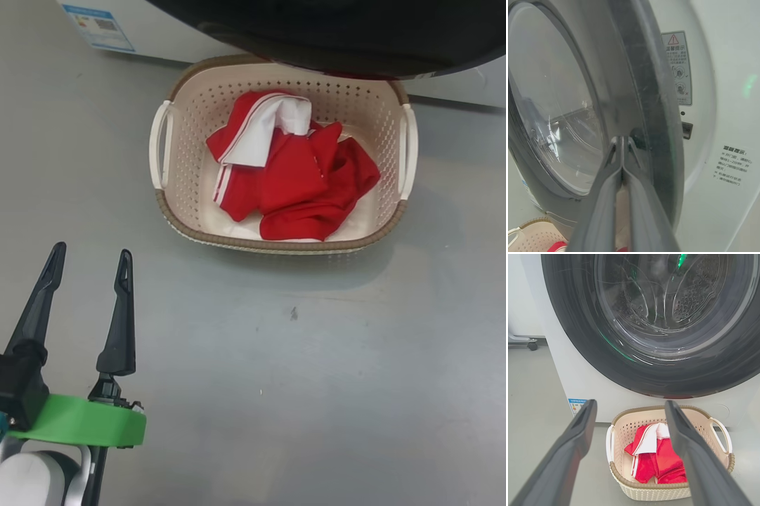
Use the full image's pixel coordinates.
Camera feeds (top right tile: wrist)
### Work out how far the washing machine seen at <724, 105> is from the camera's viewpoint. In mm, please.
about 185mm

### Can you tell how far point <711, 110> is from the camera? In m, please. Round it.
about 0.20m

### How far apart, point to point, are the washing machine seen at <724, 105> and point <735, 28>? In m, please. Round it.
about 0.07m

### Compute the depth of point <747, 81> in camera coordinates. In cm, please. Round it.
about 16cm

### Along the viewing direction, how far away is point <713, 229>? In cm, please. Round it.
about 23cm

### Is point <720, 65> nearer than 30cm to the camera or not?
yes

